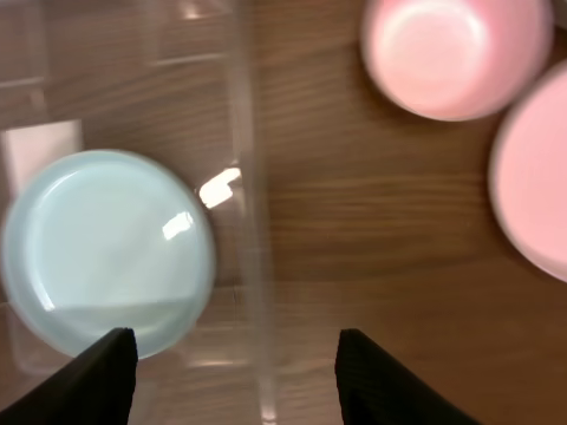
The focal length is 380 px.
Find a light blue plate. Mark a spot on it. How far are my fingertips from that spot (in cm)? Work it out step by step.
Where the fingertips would meet: at (228, 351), depth ~ 9.5 cm
Light blue plate: at (108, 246), depth ~ 34.4 cm
Ahead = object depth - fingertip depth = 34.4 - 9.5 = 24.9 cm
Right of the fingertips ~ -10.8 cm
Down from the fingertips ~ -0.3 cm
Total distance = sqrt(ahead**2 + right**2 + down**2) = sqrt(24.9**2 + (-10.8)**2 + (-0.3)**2) = 27.1 cm
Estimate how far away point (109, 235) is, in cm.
34.2
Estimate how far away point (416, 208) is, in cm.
33.0
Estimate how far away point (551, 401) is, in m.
0.337
